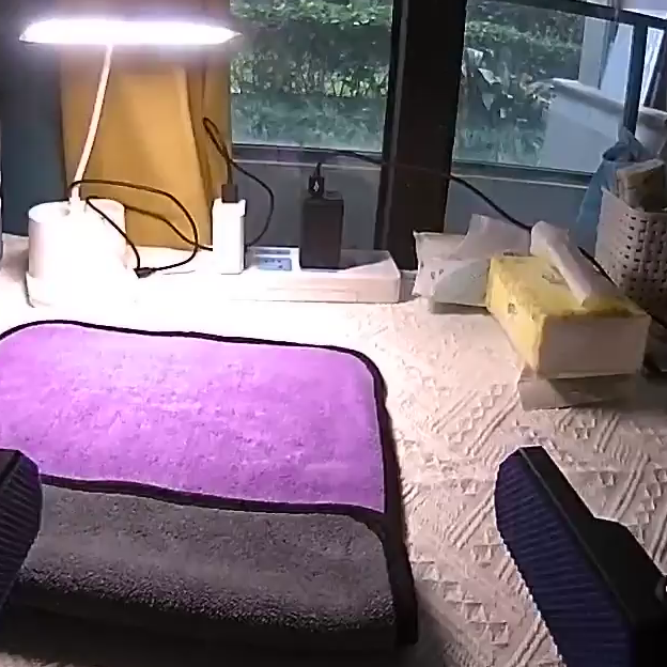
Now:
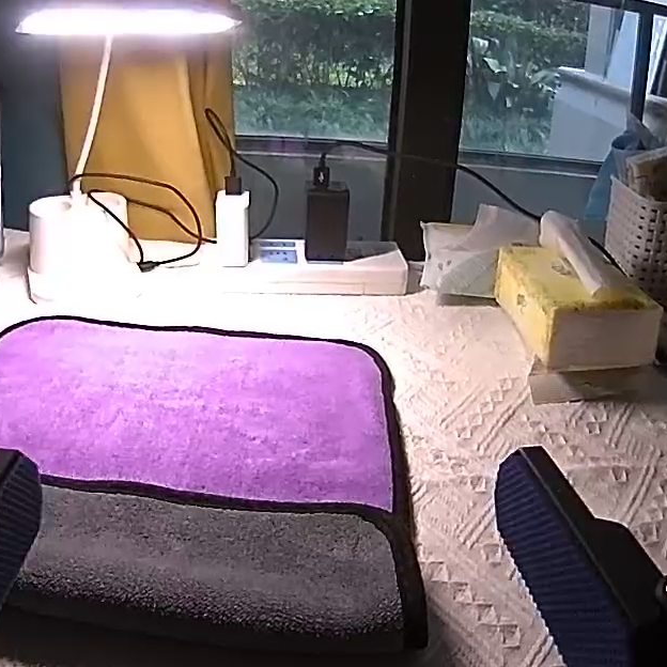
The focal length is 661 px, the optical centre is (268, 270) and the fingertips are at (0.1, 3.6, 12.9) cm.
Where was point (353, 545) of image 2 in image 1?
[346, 545]
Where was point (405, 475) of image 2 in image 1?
[397, 477]
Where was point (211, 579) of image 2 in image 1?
[207, 576]
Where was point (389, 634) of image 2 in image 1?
[381, 630]
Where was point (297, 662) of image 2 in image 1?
[292, 657]
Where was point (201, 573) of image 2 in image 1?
[198, 570]
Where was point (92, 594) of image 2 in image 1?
[91, 590]
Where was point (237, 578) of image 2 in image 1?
[233, 576]
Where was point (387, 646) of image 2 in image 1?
[379, 642]
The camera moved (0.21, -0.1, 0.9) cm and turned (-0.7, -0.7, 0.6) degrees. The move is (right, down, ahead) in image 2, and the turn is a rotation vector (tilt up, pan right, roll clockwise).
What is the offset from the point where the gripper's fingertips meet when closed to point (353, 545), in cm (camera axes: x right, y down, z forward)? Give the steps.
Match in image 1: (346, 545)
Lens distortion: large, but it has little effect on this depth
With the camera's turn undone = (346, 545) rotated by (0.7, 0.7, -0.6) degrees = (357, 535)
Shift in y = 535 − 545 = -10 px
Pixels from centre = 535 − 270 = 265 px
Depth = (focal length × move down − pixels from centre × move ahead) ÷ shift = (661 × (-0.1) − 265 × 0.9) ÷ (-10) = (-66.1 − 238.5) ÷ (-10) = -304.6 ÷ (-10) = 30.5 cm
Right of the camera ≈ 4.2 cm
Down from the camera ≈ 13.6 cm
From the fingertips = (right, down, depth) − fingertips = (4.2, 13.6, 30.5) − (0.1, 3.6, 12.9) = (4.1, 10.0, 17.6) cm
Between the fingers? no
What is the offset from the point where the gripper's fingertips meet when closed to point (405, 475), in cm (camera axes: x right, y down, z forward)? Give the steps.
Match in image 1: (397, 477)
Lens distortion: small
With the camera's turn undone = (397, 477) rotated by (0.7, 0.7, -0.6) degrees = (407, 467)
Shift in y = 467 − 475 = -8 px, too small to triangulate
Estimated depth ≈ 36.9 cm
Right of the camera ≈ 8.0 cm
Down from the camera ≈ 12.0 cm
From the fingertips = (right, down, depth) − fingertips = (8.0, 12.0, 36.9) − (0.1, 3.6, 12.9) = (7.9, 8.4, 24.0) cm
Between the fingers? no
